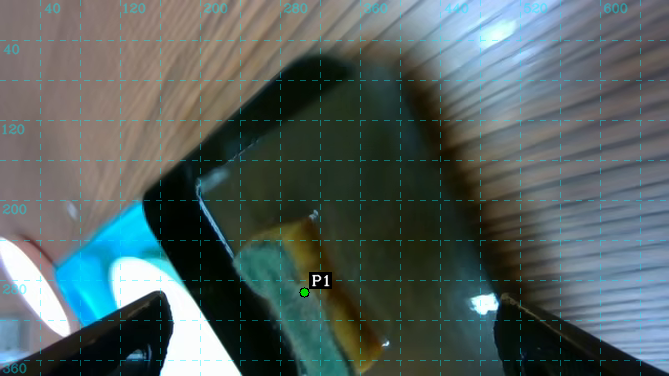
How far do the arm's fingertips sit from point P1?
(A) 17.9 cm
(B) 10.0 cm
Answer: (B)
